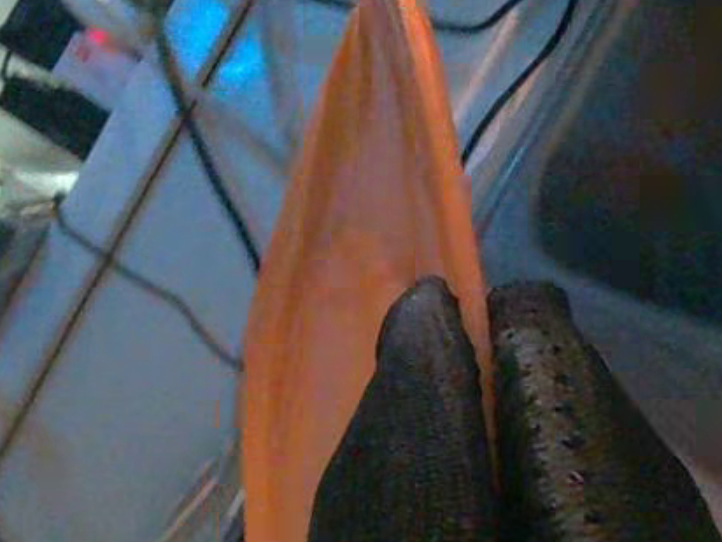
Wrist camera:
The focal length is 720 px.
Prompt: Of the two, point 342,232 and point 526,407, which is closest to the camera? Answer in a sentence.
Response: Point 526,407 is closer to the camera.

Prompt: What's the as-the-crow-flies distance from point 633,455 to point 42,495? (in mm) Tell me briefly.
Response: Best guess: 546 mm.

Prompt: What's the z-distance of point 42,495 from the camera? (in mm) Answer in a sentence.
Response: Point 42,495 sits about 526 mm away.

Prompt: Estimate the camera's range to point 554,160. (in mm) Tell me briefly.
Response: 415 mm.

